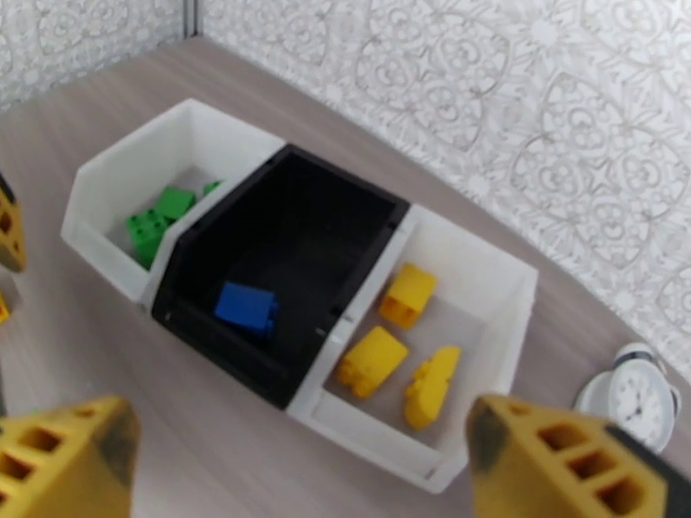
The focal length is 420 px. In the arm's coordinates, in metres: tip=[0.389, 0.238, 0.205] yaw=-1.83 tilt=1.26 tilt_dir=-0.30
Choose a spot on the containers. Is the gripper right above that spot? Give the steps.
Containers: at (337, 185)
Where the gripper would land: (280, 501)
Error right in the picture ≈ 0.037 m
Error up in the picture ≈ 0.238 m
Picture right, in the arm's axes = (cos(yaw), sin(yaw)) = (cos(-1.83), sin(-1.83)) = (-0.256, -0.967)
Picture up, in the arm's axes = (-sin(yaw), cos(yaw)) = (0.967, -0.256)
Move = error right · picture right + error up · picture up = 0.037 · (-0.256, -0.967) + 0.238 · (0.967, -0.256) = (0.221, -0.097) m
New position = tip + move = (0.389, 0.238) + (0.221, -0.097) = (0.610, 0.141) m
Distance to move = √(0.221² + (-0.097)²) = 0.241 m
Lined up (within 0.02 m)? 0.241 ≥ 0.02, so no
